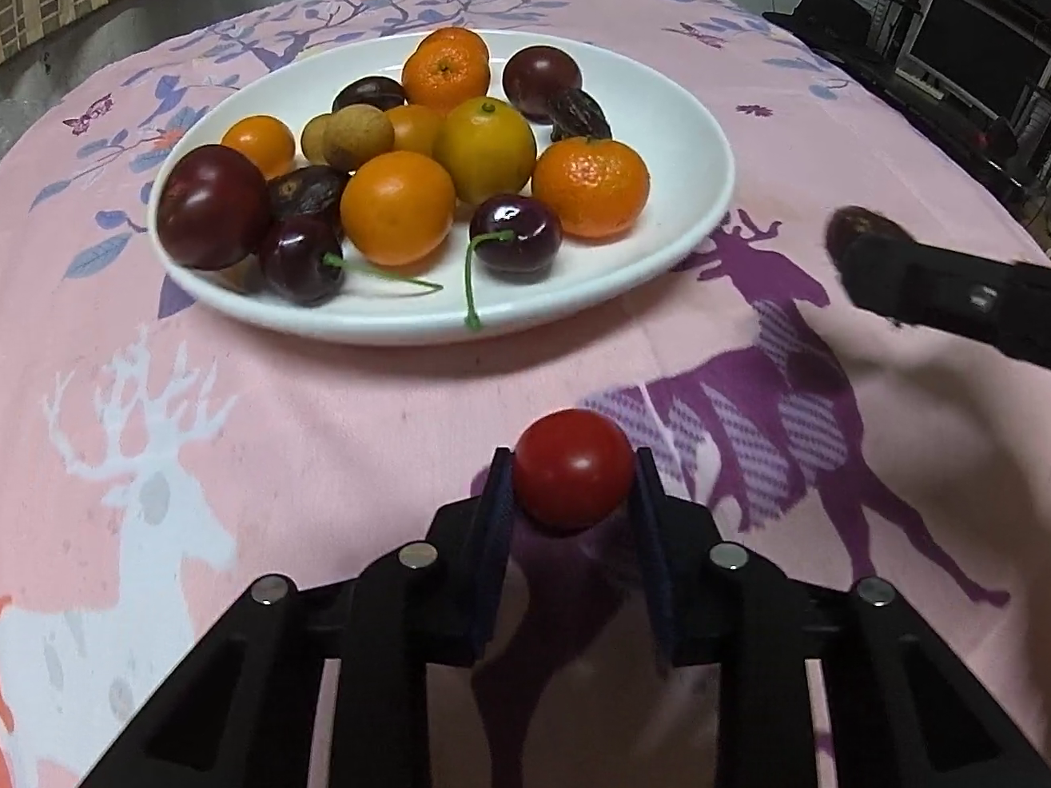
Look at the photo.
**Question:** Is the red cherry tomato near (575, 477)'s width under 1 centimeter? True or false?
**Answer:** false

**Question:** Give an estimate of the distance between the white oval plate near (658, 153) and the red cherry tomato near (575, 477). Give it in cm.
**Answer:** 17.3 centimeters

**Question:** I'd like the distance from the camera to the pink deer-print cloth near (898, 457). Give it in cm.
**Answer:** 14.5 centimeters

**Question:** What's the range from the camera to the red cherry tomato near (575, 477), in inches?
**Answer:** 4.1 inches

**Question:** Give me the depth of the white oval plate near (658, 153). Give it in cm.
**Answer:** 22.2 centimeters

